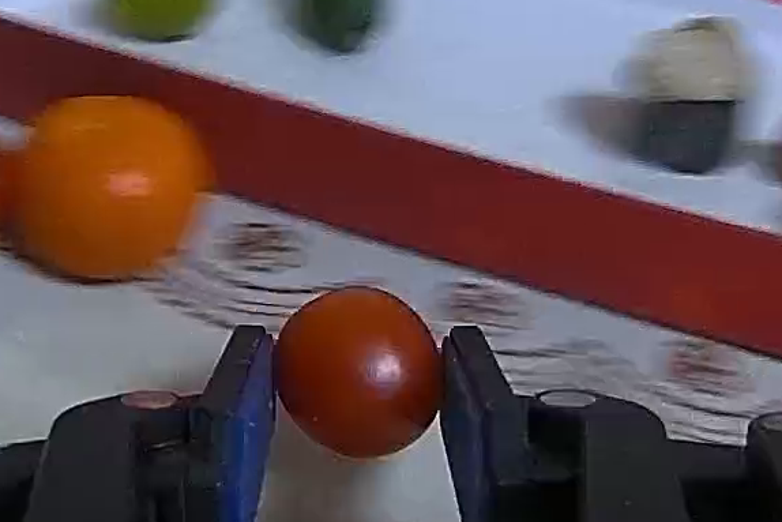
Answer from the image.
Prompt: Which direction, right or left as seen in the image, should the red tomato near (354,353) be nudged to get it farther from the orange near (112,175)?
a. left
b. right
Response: b

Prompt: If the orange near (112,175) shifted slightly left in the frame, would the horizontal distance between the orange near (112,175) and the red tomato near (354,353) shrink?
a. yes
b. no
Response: b

